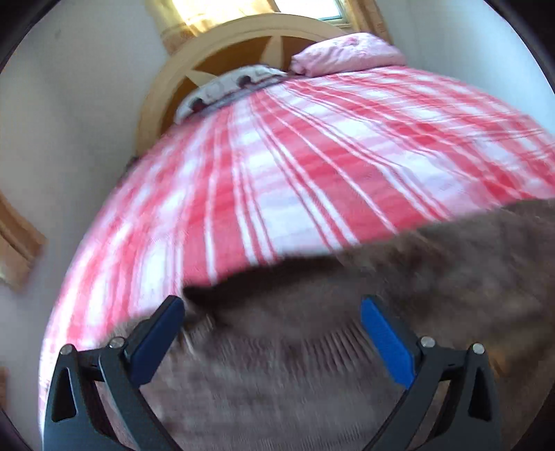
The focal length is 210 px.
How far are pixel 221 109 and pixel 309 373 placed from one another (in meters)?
1.093

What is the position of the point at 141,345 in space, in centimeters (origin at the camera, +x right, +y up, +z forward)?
(-5.2, -4.4, 6.5)

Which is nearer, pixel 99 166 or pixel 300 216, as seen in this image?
pixel 300 216

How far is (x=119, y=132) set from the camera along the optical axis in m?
1.222

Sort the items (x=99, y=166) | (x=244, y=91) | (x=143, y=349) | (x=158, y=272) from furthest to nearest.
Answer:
(x=99, y=166) → (x=244, y=91) → (x=158, y=272) → (x=143, y=349)

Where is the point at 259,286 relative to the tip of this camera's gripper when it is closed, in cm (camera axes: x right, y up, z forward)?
(-0.8, -0.4, 3.2)

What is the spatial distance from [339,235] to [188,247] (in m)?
0.163

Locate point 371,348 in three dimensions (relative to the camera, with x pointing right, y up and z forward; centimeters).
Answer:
(5.9, -6.6, 10.3)

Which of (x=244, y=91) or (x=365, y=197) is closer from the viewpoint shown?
(x=365, y=197)

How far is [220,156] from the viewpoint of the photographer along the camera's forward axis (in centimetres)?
41.2

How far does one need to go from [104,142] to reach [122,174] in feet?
1.158

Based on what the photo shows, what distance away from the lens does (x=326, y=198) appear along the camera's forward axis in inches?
8.12

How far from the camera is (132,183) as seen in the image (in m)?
0.655

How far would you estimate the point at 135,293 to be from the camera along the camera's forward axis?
22.0cm

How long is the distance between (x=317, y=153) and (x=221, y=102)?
0.931m

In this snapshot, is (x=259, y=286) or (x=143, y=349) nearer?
(x=143, y=349)

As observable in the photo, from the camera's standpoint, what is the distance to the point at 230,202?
25.9cm

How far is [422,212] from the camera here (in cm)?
15.2

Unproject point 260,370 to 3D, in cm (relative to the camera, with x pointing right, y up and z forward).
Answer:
(-0.7, -8.7, 11.9)

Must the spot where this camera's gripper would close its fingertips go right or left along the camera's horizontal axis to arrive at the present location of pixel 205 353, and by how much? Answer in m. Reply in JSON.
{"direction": "left", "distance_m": 0.049}

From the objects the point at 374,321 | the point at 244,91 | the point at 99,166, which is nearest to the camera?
the point at 374,321

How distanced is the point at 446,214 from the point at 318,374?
166mm

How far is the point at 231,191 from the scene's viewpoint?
0.912 ft

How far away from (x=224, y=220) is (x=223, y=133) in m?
0.413

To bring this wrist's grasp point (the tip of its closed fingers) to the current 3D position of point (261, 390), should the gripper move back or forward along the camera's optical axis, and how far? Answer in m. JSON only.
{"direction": "back", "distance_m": 0.022}

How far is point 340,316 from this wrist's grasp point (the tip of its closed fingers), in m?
0.049

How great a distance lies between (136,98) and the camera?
108.4 centimetres
